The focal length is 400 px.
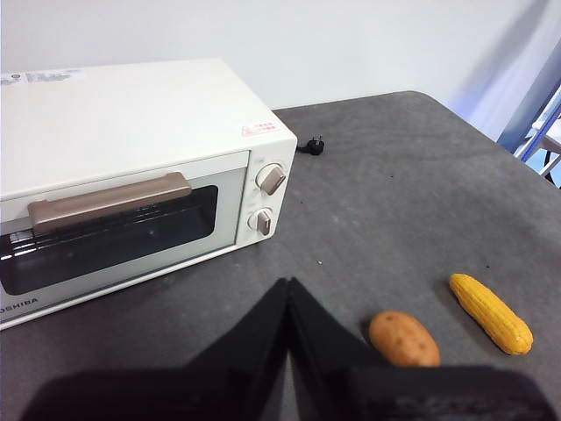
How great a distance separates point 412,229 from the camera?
0.699m

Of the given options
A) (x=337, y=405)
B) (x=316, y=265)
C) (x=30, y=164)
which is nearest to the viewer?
(x=337, y=405)

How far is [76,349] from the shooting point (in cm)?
44.8

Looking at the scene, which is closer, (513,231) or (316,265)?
(316,265)

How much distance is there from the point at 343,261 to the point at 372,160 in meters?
0.301

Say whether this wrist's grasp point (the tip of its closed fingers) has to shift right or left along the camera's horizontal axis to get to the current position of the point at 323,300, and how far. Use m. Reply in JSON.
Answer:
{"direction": "right", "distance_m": 0.051}

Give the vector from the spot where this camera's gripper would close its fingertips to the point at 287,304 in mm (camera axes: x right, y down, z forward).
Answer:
(-1, -4, -14)

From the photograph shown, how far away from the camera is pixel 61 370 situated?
16.91 inches

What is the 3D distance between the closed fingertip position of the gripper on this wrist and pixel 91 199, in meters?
0.288

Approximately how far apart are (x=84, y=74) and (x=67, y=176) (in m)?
0.187

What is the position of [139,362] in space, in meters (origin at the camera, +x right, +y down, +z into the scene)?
(-0.166, 0.171, 0.451)

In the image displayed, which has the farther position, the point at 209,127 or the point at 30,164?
the point at 209,127

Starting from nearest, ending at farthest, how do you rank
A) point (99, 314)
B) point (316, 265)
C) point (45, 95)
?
point (45, 95)
point (99, 314)
point (316, 265)

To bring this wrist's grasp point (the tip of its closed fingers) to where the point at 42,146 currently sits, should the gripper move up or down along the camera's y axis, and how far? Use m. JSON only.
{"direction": "up", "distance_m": 0.090}

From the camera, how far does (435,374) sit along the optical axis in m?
0.055

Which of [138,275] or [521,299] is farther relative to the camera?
[521,299]

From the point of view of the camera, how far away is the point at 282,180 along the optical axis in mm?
476

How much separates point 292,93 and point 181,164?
57.7 centimetres

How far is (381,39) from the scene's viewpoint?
0.947m

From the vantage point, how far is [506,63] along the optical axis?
51.25 inches

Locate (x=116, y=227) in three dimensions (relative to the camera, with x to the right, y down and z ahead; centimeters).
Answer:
(-19.0, 1.9, 44.5)

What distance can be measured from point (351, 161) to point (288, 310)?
2.402ft

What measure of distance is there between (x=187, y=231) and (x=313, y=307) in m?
0.410

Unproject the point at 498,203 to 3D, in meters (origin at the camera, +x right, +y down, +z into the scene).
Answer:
(0.422, -0.014, 0.799)

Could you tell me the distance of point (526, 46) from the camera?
1.292 meters

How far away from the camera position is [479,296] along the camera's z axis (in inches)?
22.27

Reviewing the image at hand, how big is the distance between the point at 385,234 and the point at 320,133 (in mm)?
302
